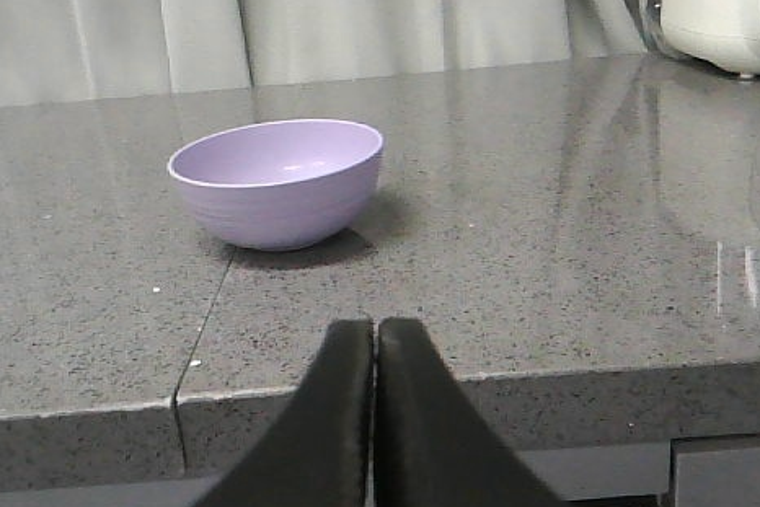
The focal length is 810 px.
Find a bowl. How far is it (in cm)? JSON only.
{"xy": [278, 185], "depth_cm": 44.3}
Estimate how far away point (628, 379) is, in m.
0.355
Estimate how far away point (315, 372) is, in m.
0.099
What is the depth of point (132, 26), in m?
0.954
